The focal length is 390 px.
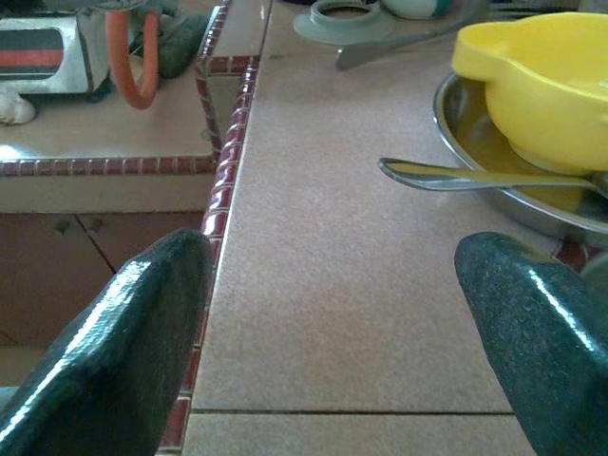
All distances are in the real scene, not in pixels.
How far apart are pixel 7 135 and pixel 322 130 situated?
1.423ft

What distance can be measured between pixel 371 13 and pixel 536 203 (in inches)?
10.75

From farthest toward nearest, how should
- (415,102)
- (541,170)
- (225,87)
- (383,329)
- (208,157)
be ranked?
(208,157) → (225,87) → (415,102) → (541,170) → (383,329)

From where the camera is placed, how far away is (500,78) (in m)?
0.196

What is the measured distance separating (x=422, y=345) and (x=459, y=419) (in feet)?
0.096

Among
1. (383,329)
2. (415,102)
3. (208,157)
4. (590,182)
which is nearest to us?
(383,329)

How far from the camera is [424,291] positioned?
6.81 inches

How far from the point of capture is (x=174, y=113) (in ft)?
1.564

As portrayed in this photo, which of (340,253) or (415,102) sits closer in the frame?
(340,253)

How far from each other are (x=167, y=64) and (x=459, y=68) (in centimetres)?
42.8

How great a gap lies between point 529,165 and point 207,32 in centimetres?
31.3

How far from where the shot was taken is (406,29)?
13.89 inches

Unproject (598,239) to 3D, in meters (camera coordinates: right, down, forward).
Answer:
(0.129, 0.007, 0.166)

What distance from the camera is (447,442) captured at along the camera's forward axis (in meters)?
0.133

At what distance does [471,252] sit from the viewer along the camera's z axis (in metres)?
0.092

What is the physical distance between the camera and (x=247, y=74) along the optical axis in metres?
0.316

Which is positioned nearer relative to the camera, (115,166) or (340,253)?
(340,253)

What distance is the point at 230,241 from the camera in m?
0.198

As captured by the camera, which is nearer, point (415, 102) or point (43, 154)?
point (415, 102)

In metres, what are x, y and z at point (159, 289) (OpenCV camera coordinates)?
(-0.026, 0.012, 0.069)

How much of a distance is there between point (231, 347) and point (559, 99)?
182mm

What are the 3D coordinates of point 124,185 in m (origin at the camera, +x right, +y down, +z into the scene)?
(-0.204, -0.043, 0.437)

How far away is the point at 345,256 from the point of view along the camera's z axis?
0.188m
